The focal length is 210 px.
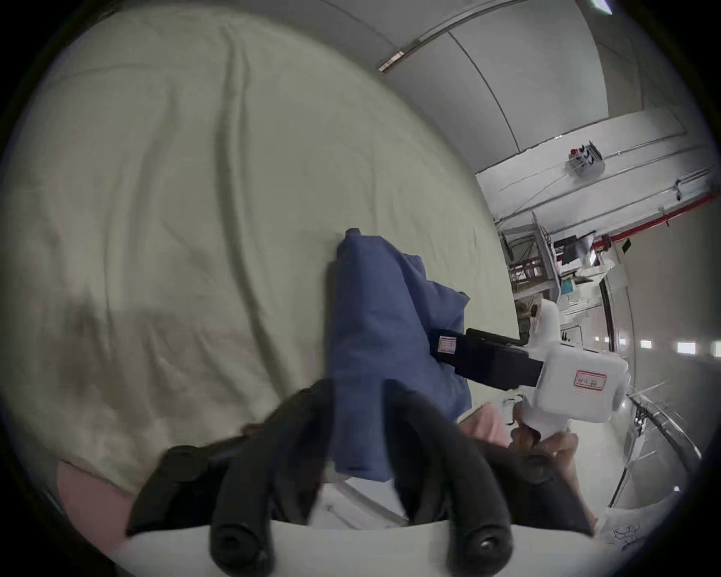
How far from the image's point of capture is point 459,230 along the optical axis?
16.83 inches

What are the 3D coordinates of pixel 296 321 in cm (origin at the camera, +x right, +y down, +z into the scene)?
(-4.5, 2.3, 14.4)

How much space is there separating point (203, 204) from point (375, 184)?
0.199 m

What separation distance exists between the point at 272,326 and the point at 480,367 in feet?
0.655

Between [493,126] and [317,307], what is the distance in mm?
1786

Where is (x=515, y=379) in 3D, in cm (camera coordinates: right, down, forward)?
(16.0, 9.4, 17.0)

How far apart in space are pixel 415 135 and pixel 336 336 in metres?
0.523

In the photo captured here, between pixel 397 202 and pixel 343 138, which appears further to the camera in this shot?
pixel 397 202

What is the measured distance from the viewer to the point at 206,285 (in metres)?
0.107

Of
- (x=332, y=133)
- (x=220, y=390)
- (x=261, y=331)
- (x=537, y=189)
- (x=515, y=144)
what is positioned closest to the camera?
(x=220, y=390)

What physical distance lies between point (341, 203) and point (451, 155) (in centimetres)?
75.2

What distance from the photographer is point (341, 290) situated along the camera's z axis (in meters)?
0.167

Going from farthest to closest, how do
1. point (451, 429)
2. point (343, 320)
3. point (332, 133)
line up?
point (332, 133) → point (343, 320) → point (451, 429)

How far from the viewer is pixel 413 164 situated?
352 mm

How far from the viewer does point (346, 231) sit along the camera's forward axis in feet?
0.639

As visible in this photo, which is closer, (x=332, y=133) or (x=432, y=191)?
(x=332, y=133)

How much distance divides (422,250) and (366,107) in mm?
293

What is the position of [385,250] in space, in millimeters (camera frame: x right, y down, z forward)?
(21, -33, 179)

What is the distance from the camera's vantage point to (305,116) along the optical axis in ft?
0.630

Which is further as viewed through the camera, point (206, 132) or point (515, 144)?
point (515, 144)

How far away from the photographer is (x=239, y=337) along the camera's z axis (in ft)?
0.379

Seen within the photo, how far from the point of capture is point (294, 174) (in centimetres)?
16.8

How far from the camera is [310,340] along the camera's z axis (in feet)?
0.487
